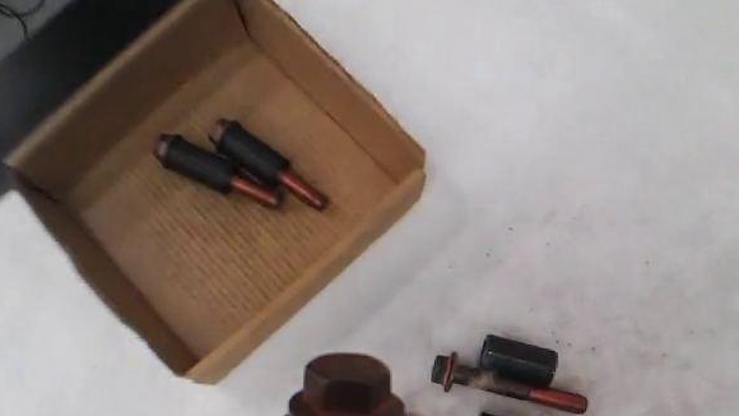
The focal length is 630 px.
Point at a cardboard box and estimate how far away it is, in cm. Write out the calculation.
Location: (307, 287)
Opposite edges: (92, 288), (338, 63)
Apparent size = sqrt((338 - 92)**2 + (288 - 63)**2) = 333 px
Physical size ~ 18.1 cm
Distance = focal length * physical size / apparent size = 630 * 18.1 / 333 = 34.2 cm
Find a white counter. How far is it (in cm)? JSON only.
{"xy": [637, 153], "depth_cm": 37.2}
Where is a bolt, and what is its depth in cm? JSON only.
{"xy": [347, 387], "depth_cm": 10.4}
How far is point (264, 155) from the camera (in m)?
0.378
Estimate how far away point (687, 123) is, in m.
0.373
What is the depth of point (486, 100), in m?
0.392
